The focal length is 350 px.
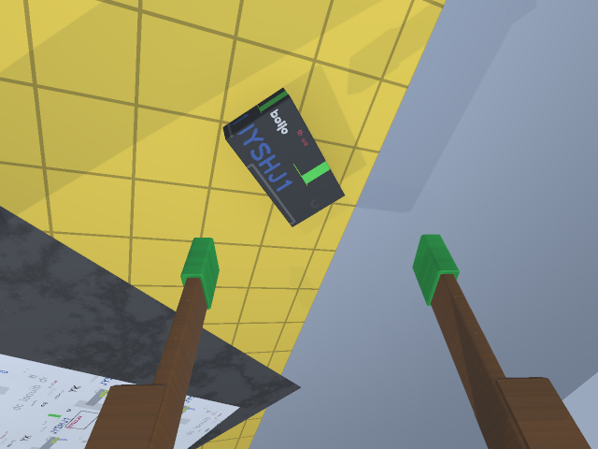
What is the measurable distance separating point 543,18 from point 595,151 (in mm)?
819

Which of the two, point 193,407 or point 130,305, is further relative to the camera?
point 193,407

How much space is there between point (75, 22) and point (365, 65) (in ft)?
0.521

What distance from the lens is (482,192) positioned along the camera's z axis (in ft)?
5.333

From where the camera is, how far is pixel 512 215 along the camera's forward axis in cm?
178.3

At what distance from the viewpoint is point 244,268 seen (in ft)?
0.964

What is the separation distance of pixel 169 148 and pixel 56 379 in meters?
0.252

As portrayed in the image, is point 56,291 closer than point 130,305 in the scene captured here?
Yes

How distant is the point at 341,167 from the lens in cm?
25.9

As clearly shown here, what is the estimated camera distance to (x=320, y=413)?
258.4 cm

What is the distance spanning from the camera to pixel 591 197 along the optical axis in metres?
1.865

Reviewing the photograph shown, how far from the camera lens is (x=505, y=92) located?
4.370ft

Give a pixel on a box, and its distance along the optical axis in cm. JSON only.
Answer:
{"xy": [283, 157], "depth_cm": 21.8}

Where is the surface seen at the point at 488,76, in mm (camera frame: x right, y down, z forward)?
(693, -543, 1273)

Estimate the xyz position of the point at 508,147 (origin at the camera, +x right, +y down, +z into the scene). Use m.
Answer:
(0.907, -0.333, 1.502)

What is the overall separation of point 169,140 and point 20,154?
8.2cm

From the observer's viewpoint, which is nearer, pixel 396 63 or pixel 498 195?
pixel 396 63

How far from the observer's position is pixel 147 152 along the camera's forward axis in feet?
0.707
